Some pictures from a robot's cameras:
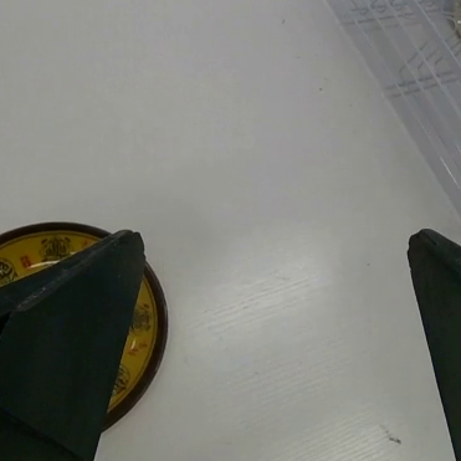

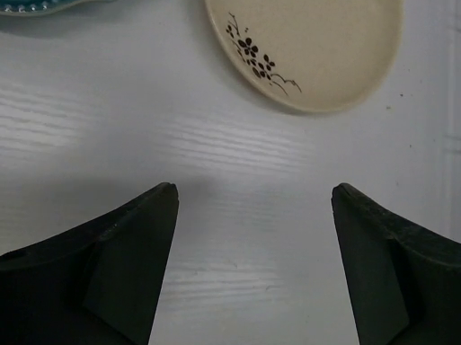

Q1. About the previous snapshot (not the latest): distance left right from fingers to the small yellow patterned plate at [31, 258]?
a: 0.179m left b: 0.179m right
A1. a

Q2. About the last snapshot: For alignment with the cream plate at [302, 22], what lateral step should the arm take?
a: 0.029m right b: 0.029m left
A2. a

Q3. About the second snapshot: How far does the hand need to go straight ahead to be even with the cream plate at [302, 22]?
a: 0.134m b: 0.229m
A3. a

